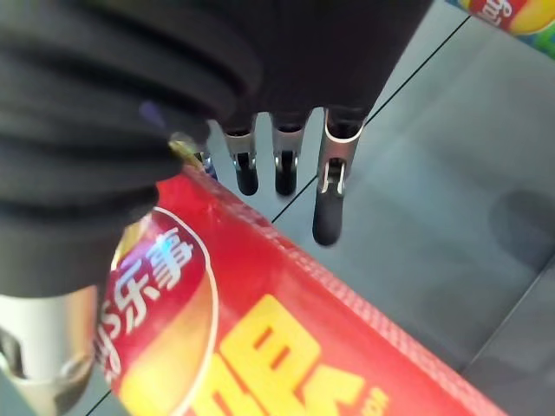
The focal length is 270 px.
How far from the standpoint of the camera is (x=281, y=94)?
0.239ft

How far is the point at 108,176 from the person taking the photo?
0.173 ft

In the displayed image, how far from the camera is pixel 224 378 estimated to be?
8.2 centimetres

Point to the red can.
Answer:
(259, 347)

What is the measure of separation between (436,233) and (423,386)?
0.786 feet

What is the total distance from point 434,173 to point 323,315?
0.27 metres

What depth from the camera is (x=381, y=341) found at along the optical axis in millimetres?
81

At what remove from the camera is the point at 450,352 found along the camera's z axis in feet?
0.81

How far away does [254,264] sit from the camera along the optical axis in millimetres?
93

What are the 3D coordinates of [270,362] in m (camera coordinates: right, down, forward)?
(0.002, 0.043, 0.082)

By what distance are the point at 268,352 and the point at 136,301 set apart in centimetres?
4.8

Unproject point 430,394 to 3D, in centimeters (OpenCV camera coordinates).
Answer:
(4.5, 4.7, 7.4)

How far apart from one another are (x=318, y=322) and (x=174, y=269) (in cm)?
5.1

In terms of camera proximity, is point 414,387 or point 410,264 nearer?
point 414,387

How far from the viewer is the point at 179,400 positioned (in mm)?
83

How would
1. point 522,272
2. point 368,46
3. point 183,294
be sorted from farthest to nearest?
point 522,272 → point 183,294 → point 368,46

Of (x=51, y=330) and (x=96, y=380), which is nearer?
(x=51, y=330)

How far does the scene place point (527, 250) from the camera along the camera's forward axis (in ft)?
0.85
